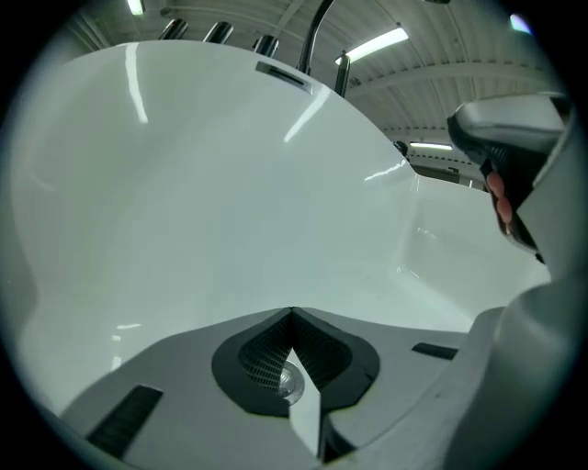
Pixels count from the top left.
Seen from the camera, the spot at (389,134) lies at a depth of 3.07 metres.
